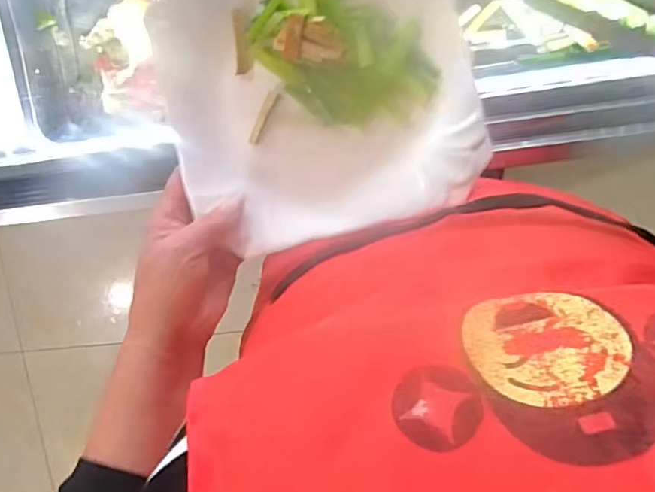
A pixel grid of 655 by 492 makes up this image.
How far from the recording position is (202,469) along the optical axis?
0.192 meters

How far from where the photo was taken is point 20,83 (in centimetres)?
58.7

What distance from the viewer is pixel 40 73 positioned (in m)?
0.607

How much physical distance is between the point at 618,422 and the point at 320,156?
0.297 metres

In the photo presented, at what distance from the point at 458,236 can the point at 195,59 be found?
0.230 metres

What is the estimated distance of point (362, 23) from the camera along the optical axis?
427 millimetres

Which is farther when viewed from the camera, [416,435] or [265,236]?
[265,236]

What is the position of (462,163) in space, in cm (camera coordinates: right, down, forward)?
(9.7, -6.1, 42.8)

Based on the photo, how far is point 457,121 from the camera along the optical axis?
0.431m

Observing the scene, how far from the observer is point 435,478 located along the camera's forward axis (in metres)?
0.175

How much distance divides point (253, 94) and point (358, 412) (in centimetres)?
29.5

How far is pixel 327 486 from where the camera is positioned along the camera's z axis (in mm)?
177

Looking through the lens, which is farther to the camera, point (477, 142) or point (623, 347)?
point (477, 142)

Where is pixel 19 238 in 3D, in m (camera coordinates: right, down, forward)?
(-0.761, -0.017, 1.330)

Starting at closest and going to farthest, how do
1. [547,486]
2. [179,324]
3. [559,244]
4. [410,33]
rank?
[547,486] → [559,244] → [179,324] → [410,33]

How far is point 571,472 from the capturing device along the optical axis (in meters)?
0.171

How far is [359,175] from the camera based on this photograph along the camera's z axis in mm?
437

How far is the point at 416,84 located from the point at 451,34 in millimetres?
42

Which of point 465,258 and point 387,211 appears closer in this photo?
point 465,258

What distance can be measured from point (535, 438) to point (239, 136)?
0.306 m

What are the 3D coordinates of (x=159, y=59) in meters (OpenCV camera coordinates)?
(-0.124, -0.138, 0.401)

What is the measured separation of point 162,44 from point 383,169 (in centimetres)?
18.9

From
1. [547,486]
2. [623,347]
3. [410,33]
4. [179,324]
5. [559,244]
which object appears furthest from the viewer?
[410,33]
